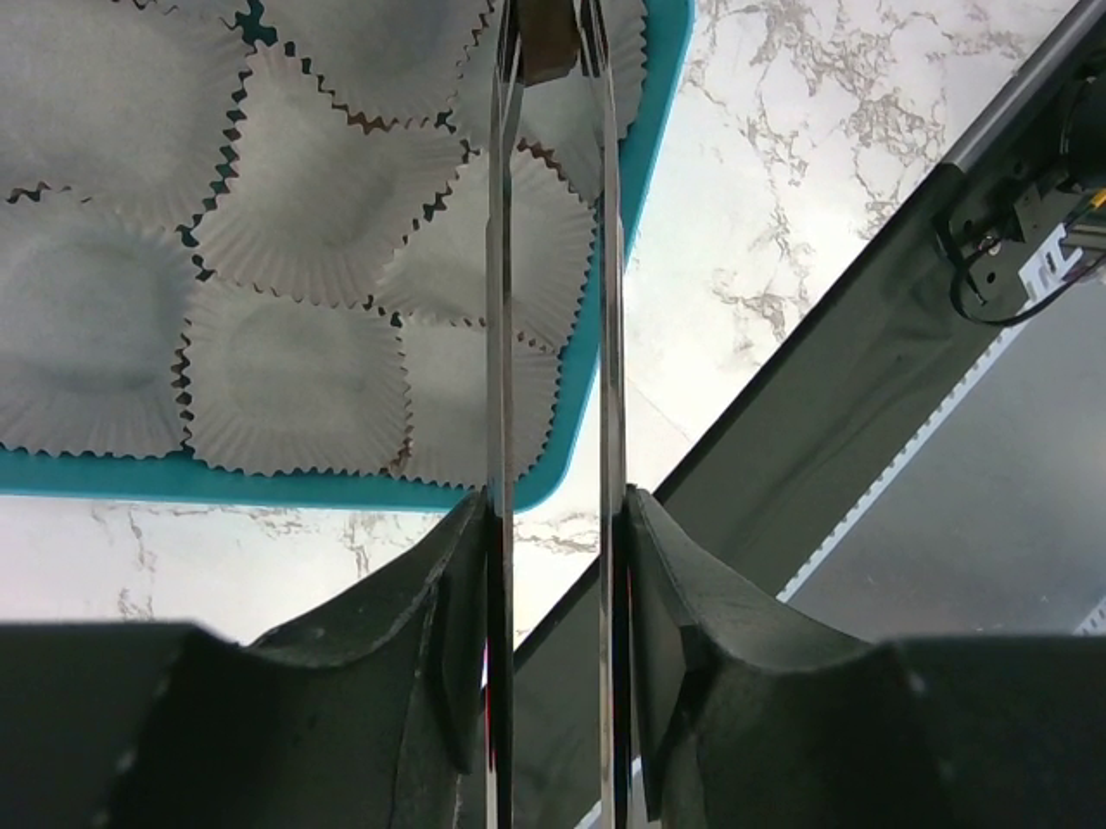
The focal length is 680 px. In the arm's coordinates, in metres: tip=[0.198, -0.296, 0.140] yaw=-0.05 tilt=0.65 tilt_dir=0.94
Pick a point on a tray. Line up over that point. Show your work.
Tray: at (121, 479)
Going straight down, the gripper lands at: (444, 376)
Offset right in the image ≈ -0.100 m
Offset up in the image ≈ -0.014 m
Image right, in the arm's axes = (cos(yaw), sin(yaw)) = (cos(-0.05), sin(-0.05)) = (0.999, -0.050)
Image up, in the arm's axes = (-sin(yaw), cos(yaw)) = (0.050, 0.999)
Move = offset right × image right + offset up × image up = -0.100 × (0.999, -0.050) + (-0.014) × (0.050, 0.999) = (-0.101, -0.009) m
Goal = tip + move = (0.198, -0.296) + (-0.101, -0.009) = (0.097, -0.305) m
Length of the move = √((-0.101)² + (-0.009)²) = 0.101 m
Lined up before the move (within 0.02 m)? 0.101 ≥ 0.02, so no
